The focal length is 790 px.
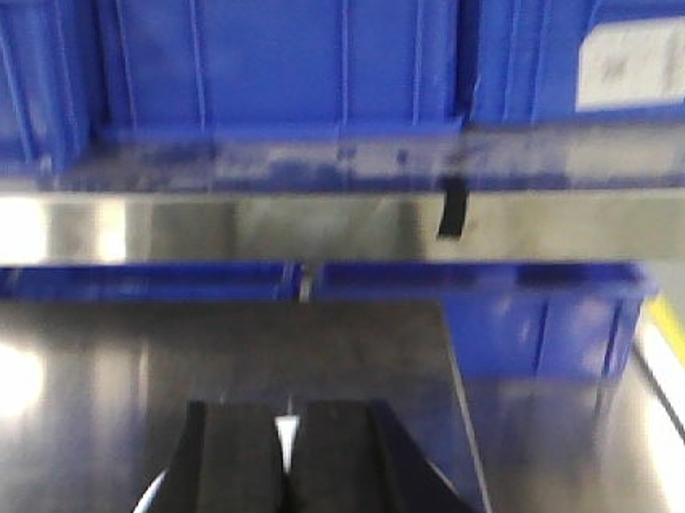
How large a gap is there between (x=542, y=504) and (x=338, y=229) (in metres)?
0.61

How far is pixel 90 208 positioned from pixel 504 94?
404 mm

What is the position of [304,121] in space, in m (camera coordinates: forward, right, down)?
(0.772, -0.037, -0.132)

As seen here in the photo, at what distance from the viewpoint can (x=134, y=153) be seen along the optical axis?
72.7 cm

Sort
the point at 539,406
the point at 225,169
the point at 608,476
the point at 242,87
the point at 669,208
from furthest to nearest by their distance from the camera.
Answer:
the point at 539,406
the point at 608,476
the point at 242,87
the point at 225,169
the point at 669,208

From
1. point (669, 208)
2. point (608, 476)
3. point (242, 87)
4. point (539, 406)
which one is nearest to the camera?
point (669, 208)

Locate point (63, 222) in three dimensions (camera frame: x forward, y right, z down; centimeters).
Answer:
(61.8, -22.0, -2.7)

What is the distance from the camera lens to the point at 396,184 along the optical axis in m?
0.63

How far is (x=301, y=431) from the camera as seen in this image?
0.11 meters

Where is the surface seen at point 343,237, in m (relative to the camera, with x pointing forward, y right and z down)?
(0.628, 0.001, -0.015)

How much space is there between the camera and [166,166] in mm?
688

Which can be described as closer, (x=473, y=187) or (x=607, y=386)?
(x=473, y=187)

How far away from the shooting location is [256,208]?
613 millimetres

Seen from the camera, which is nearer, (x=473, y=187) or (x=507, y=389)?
(x=473, y=187)

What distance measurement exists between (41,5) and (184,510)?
61.7cm

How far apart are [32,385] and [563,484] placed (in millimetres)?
755

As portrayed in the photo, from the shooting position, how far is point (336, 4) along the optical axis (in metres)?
0.73

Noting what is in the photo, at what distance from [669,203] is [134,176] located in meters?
0.42

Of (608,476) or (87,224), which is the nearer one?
(87,224)

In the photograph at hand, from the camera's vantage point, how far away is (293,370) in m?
0.59

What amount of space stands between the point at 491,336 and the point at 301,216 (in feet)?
2.27

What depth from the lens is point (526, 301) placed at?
1208 mm

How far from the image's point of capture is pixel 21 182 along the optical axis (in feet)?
2.12
